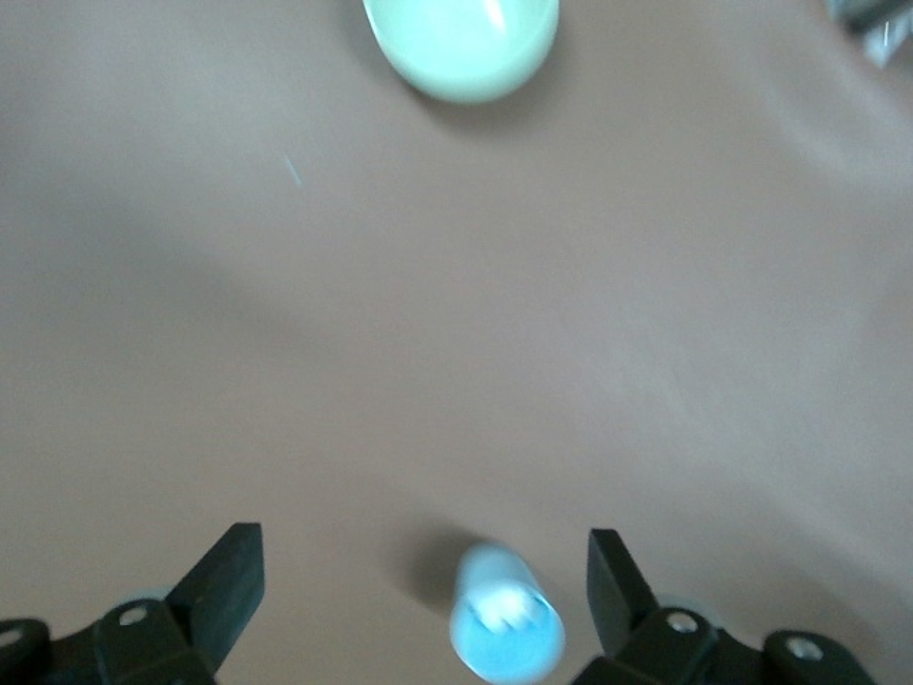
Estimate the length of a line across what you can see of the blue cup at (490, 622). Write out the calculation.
Real size ≈ 7.8 cm
Edge pixels: (454, 646), (541, 591)
Apparent size = sqrt((541 - 454)^2 + (646 - 591)^2) = 103 px
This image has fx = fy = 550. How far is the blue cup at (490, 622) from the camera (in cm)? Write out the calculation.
Distance from the camera = focal length * real size / apparent size = 550 * 7.8 / 103 = 41.7 cm
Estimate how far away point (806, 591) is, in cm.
50.5
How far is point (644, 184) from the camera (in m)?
0.452
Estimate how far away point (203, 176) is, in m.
0.430
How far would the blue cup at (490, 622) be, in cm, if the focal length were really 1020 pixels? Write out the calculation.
Distance from the camera = focal length * real size / apparent size = 1020 * 7.8 / 103 = 77.2 cm
